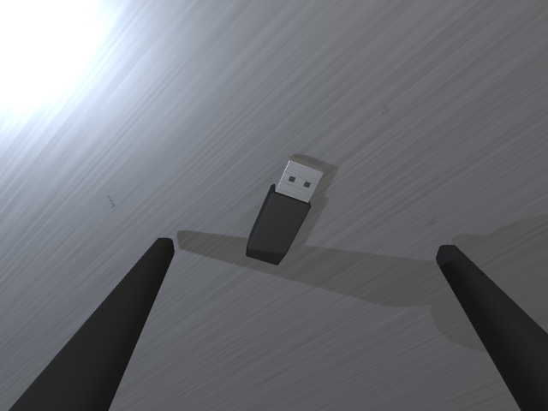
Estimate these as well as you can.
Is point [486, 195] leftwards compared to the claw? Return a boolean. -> False
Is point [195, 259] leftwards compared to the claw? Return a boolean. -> True
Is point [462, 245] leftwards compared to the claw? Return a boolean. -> False
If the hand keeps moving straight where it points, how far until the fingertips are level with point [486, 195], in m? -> 0.008 metres.
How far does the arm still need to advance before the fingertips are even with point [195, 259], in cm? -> 0.5 centimetres.
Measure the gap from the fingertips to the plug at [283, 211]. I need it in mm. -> 19 millimetres.
